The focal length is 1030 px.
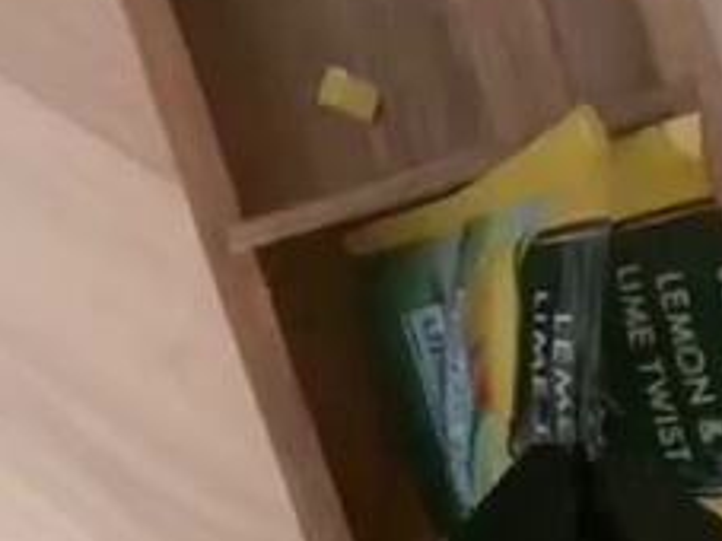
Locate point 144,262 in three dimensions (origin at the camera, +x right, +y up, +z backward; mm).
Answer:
(-42, 1, -216)

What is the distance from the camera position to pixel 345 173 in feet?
0.637

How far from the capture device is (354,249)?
16.3cm

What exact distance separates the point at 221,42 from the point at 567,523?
13.6 centimetres

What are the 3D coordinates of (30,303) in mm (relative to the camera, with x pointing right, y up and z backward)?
(-67, -7, -225)

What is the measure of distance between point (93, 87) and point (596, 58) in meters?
0.100

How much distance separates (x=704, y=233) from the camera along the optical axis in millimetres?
125

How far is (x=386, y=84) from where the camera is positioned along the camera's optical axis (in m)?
0.191

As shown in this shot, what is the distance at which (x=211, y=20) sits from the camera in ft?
0.644

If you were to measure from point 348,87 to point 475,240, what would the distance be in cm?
6.2

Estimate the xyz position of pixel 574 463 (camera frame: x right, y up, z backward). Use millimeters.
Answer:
(20, -18, -96)

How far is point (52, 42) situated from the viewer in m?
0.218

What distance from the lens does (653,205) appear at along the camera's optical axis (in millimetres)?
129

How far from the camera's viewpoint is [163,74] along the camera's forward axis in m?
0.160

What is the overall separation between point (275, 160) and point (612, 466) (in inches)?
4.42

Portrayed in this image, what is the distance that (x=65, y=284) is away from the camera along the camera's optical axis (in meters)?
0.222
